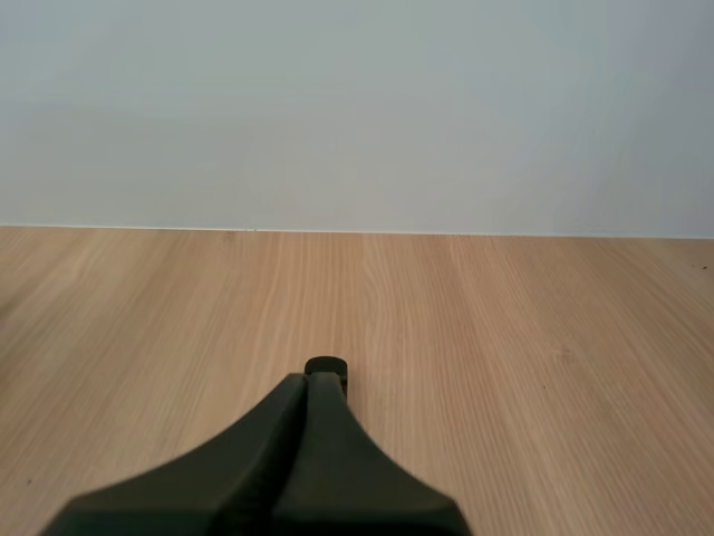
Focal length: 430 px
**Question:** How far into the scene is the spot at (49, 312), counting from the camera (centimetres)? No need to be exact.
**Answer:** Its depth is about 33 cm.

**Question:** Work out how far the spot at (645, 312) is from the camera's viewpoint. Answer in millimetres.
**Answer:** Somewhere near 348 mm.

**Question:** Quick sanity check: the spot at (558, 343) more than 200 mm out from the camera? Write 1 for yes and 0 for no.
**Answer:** 1

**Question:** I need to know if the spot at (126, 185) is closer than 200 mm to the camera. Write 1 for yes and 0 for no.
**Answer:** 0

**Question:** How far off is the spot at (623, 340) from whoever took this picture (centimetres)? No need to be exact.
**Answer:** 32 cm, roughly.

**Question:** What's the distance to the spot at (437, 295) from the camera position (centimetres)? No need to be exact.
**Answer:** That's 36 cm.

